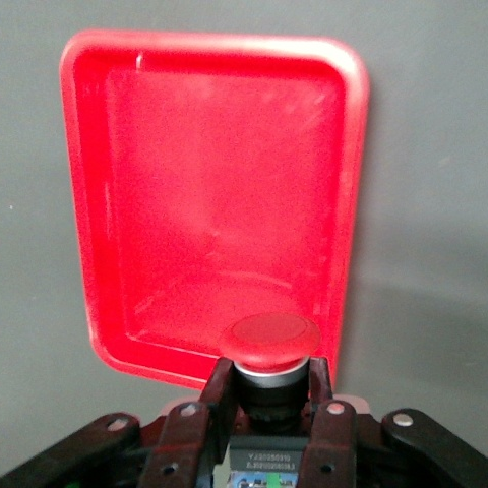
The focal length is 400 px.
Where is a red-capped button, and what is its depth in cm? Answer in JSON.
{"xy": [266, 343], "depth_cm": 14.4}
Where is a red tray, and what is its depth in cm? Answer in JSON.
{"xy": [217, 144], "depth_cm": 35.5}
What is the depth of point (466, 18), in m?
0.284
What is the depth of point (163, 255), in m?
0.404
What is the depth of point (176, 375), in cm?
41.3
